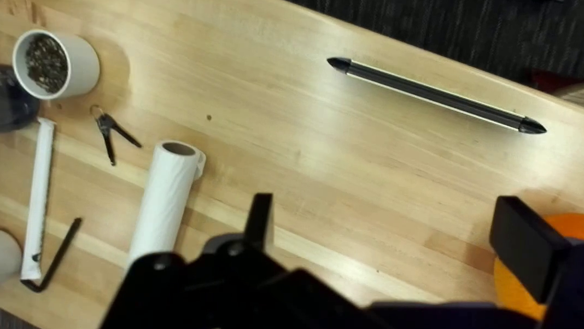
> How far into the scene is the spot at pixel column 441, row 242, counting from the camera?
47.2 cm
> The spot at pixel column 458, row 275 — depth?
47.1 cm
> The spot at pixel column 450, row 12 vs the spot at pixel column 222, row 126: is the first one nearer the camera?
no
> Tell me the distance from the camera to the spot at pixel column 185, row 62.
51.0 cm
